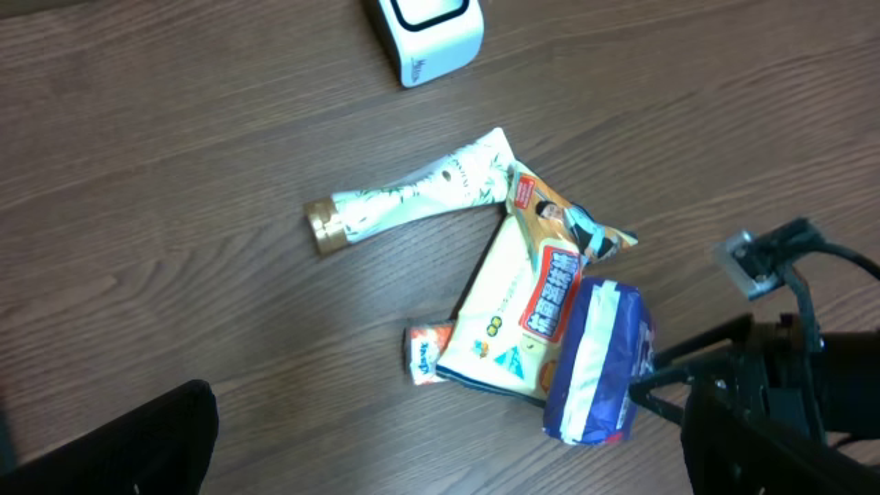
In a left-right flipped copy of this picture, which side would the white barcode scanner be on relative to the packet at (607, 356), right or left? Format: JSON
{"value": "right"}

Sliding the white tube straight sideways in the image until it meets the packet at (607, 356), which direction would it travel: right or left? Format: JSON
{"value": "right"}

